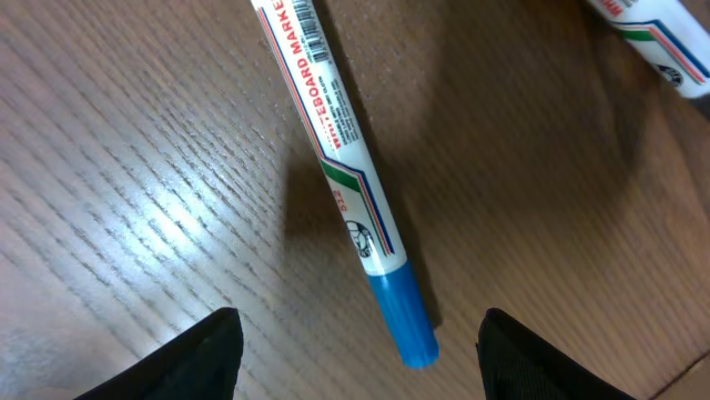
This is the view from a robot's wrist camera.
Tell me how far into the scene the spot at pixel (449, 339) sits, measured from the camera.
A: 6.8 centimetres
B: 9.8 centimetres
C: 20.2 centimetres
D: 14.0 centimetres
D
What's the length of the vector from the spot at pixel (122, 79) to the spot at pixel (294, 39)?
A: 3.7 centimetres
B: 13.3 centimetres
C: 5.7 centimetres
D: 8.7 centimetres
C
Depth-wise, the spot at pixel (647, 129) or the spot at pixel (294, 39): which comes first?
A: the spot at pixel (294, 39)
B: the spot at pixel (647, 129)
A
